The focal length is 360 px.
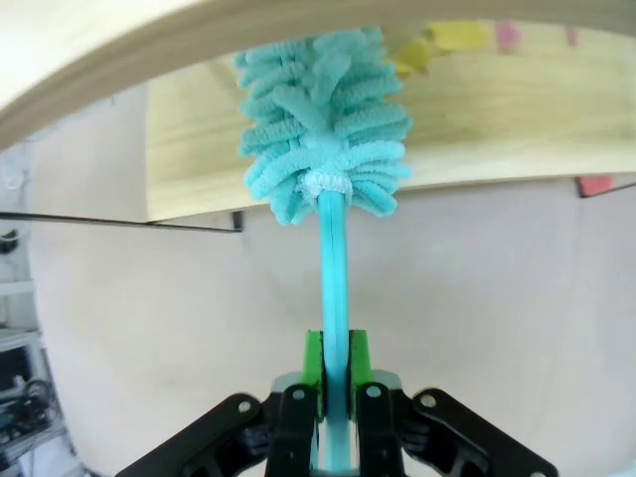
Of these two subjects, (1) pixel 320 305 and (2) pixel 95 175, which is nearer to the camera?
(1) pixel 320 305

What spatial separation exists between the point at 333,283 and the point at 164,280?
37.6 cm

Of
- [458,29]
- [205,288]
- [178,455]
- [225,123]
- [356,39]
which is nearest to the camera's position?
[178,455]

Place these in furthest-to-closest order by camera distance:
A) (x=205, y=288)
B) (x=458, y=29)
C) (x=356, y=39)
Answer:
(x=205, y=288) > (x=458, y=29) > (x=356, y=39)

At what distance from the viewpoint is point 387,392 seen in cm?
10.0

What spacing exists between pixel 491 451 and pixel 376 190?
3.91 inches

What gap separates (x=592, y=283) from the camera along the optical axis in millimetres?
290

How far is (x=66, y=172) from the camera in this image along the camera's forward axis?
51.1 centimetres

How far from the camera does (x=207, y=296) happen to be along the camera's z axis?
42.7 cm

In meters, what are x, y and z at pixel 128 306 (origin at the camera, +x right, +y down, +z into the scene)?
(-0.254, 0.083, 0.470)

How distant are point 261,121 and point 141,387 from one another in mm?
476

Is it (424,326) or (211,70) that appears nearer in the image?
(211,70)

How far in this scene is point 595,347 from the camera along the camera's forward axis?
11.35 inches

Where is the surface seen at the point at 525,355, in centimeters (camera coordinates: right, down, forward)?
(22.3, 11.0, 31.6)

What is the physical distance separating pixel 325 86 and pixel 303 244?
26.6 centimetres

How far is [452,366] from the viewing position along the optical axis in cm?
34.1

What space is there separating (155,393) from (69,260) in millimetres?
262

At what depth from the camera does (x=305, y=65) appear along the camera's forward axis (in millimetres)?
132

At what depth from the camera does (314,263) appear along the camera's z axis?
1.258 feet

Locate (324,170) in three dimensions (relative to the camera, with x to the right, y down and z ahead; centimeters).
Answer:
(0.6, -2.8, 13.0)

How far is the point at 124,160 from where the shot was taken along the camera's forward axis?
464 millimetres

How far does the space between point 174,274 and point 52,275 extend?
297 millimetres

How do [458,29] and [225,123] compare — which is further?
[225,123]
